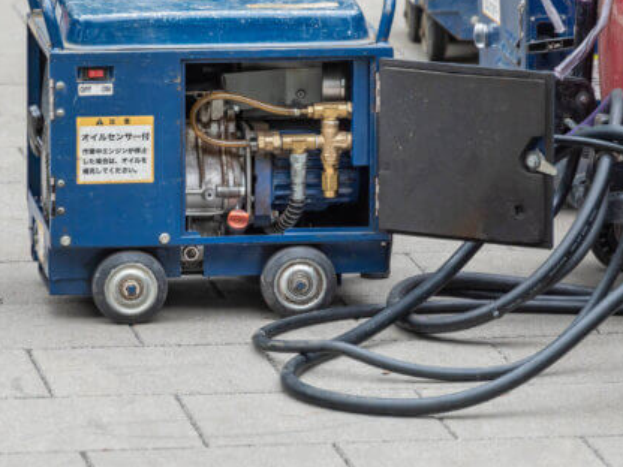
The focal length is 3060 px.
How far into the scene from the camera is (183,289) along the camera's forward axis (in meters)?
11.8

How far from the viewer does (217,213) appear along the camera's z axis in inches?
438

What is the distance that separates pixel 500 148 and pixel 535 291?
1.70 ft

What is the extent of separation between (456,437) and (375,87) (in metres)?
1.91

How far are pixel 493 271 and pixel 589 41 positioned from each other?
120cm

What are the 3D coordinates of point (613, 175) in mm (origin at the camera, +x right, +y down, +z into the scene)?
(1076, -206, 10898)

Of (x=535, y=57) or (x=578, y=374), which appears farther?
(x=535, y=57)

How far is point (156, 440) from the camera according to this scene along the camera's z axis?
9.27 m

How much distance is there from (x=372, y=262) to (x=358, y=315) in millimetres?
288

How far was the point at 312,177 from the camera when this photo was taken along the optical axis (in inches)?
439

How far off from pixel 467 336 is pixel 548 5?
191 cm

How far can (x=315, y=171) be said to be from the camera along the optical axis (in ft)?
36.5

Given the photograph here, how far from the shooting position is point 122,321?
11037 millimetres

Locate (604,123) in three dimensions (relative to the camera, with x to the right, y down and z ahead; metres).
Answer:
(1.05, -0.39, 10.92)

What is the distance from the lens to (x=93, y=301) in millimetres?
11411

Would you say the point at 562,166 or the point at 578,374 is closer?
the point at 578,374

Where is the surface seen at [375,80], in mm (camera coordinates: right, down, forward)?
(226, -545, 10869)

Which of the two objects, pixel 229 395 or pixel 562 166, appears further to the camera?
pixel 562 166

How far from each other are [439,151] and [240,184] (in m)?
0.94

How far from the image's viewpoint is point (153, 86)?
10.7 m

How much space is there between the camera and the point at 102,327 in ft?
36.2
